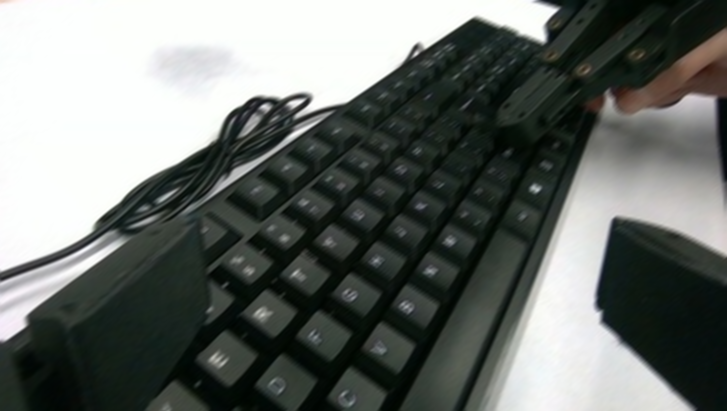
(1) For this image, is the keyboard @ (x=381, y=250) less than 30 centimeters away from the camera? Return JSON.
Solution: {"answer": true}
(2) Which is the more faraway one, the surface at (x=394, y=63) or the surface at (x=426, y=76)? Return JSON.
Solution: {"answer": "surface at (x=394, y=63)"}
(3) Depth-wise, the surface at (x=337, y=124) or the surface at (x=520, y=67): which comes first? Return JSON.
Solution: {"answer": "surface at (x=337, y=124)"}
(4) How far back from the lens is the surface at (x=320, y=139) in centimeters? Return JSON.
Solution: {"answer_cm": 20.0}
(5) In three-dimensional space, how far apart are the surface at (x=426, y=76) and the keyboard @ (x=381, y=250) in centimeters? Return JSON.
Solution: {"answer_cm": 14.7}
